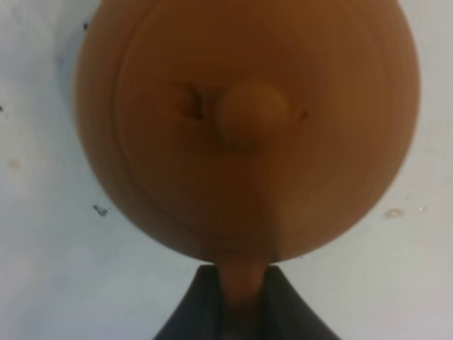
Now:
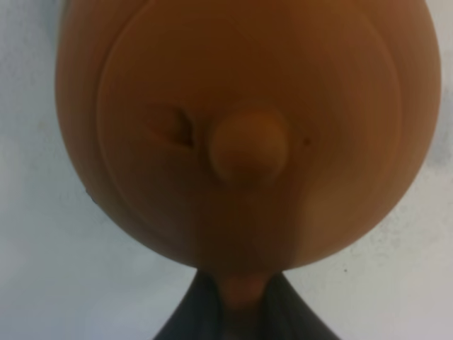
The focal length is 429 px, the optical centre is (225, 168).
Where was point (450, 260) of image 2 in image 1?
[389, 254]
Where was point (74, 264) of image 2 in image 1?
[92, 273]
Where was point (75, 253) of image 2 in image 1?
[92, 265]
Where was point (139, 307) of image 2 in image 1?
[145, 305]
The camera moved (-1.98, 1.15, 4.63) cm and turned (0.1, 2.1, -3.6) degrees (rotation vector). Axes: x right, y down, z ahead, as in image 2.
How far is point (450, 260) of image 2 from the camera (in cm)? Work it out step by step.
Match in image 1: (389, 254)
Lens distortion: small
Without the rotation = (389, 254) rotated by (-0.1, -2.1, 3.6) degrees = (366, 263)
Disparity in x = 366 - 450 = -84 px
Pixels from centre = 366 - 225 = 141 px
Depth = (focal length * move right - pixels from centre * move ahead) / disparity = (429 * (-1.98) - 141 * 4.63) / (-84) = (-849.42 - 652.83) / (-84) = -1502.25 / (-84) = 17.9 cm
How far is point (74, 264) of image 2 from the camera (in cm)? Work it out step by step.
Match in image 1: (92, 273)
Lens distortion: small
Without the rotation = (92, 273) rotated by (-0.1, -2.1, 3.6) degrees = (68, 266)
Disparity in x = 68 - 74 = -6 px, too small to triangulate
Depth by eye ≈ 19.6 cm
